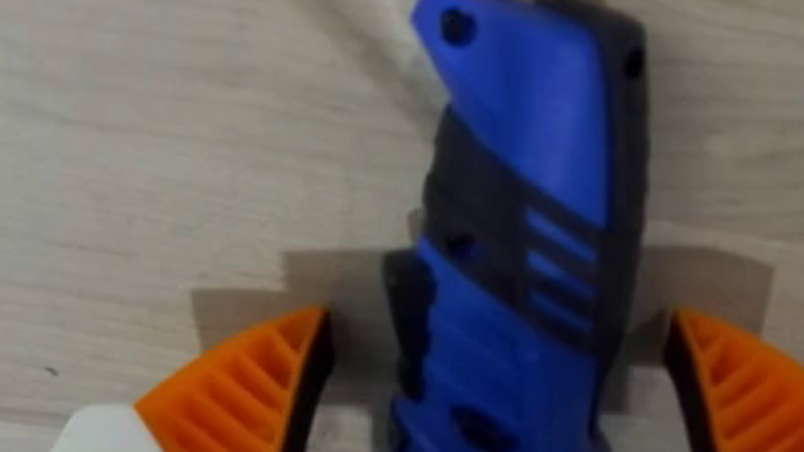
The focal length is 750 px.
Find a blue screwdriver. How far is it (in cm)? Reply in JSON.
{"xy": [512, 283], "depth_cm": 15.7}
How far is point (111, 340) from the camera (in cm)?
20.6
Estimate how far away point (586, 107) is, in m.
0.144
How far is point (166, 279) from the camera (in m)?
0.197
